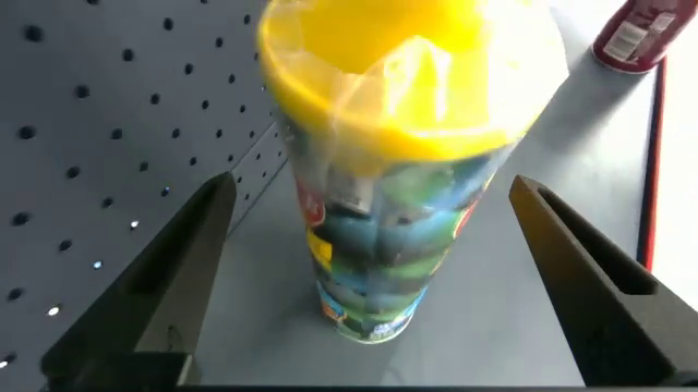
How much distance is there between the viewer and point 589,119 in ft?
1.095

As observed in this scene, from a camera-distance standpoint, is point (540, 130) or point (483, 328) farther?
point (540, 130)

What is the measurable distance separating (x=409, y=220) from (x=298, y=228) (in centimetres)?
19.3

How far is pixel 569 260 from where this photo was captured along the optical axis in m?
0.095

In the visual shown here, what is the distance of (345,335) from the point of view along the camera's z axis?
240 millimetres

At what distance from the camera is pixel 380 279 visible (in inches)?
5.41

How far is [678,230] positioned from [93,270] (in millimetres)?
401

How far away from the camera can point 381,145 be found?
7.6 centimetres

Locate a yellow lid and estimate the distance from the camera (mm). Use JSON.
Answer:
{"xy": [381, 163], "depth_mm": 81}

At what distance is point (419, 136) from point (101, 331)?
0.238 ft

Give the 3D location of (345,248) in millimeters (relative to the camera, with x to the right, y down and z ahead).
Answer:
(-1, 16, 123)

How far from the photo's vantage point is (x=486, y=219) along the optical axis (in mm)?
281

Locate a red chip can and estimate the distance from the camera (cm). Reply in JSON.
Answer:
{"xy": [644, 26], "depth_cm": 34.3}

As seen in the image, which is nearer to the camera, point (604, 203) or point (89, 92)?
point (89, 92)

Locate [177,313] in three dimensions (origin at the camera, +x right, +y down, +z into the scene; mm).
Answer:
(-39, 25, 82)

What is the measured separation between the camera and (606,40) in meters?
0.368

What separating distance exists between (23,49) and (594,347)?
19.5cm

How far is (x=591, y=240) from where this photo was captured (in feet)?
0.313

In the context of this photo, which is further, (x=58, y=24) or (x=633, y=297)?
(x=58, y=24)
